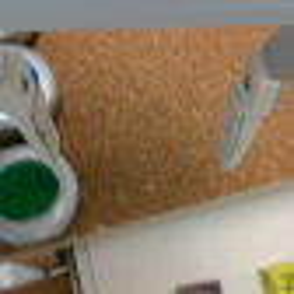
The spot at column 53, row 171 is 4 cm above the work surface.
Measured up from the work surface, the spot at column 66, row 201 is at 3 cm.
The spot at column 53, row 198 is 4 cm above the work surface.
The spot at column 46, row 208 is 4 cm above the work surface.
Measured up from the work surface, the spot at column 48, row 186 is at 4 cm.
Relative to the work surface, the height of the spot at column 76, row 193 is 3 cm.
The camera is 28 cm above the work surface.
